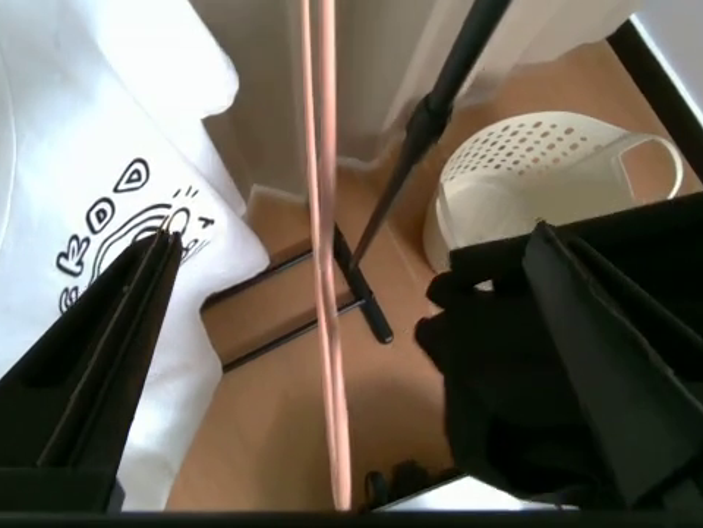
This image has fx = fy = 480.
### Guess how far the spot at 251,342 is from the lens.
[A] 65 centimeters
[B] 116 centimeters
B

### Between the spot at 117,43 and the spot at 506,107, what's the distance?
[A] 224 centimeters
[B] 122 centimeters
B

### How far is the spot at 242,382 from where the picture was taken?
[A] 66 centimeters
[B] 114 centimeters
B

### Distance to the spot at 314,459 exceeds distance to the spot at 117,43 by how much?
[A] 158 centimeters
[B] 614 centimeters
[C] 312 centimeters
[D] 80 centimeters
D

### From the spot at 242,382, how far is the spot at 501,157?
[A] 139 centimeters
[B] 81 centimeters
B

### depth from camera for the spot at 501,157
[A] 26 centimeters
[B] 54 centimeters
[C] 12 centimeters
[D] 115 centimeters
D

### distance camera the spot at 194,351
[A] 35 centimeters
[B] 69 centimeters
B

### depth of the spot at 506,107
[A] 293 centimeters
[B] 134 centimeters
B

